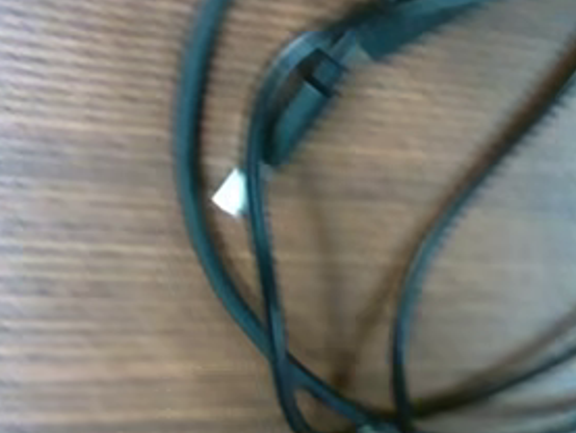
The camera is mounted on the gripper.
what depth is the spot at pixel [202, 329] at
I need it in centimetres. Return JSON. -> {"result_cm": 14.6}
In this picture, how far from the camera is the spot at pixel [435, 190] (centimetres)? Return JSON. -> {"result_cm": 14.2}
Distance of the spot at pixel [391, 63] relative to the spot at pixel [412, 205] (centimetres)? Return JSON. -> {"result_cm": 3.0}
